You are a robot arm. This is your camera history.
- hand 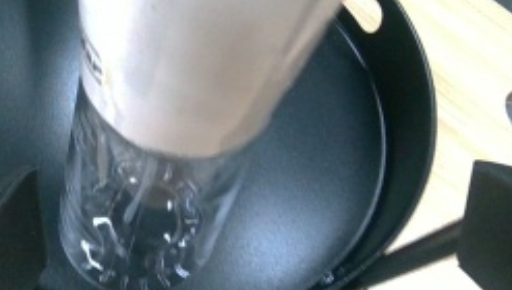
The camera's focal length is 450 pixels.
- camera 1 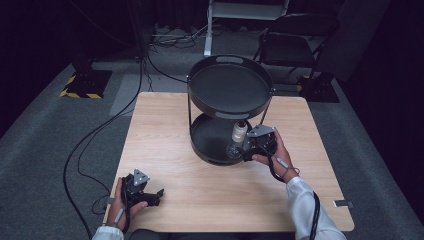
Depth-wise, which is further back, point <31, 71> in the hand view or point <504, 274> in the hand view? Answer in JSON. {"value": "point <31, 71> in the hand view"}
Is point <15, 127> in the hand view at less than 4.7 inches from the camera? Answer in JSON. {"value": false}
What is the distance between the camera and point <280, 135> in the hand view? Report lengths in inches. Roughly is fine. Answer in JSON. {"value_in": 9}
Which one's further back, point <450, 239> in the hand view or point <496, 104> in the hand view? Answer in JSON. {"value": "point <496, 104> in the hand view"}
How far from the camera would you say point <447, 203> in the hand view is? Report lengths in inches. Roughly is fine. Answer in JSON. {"value_in": 10}
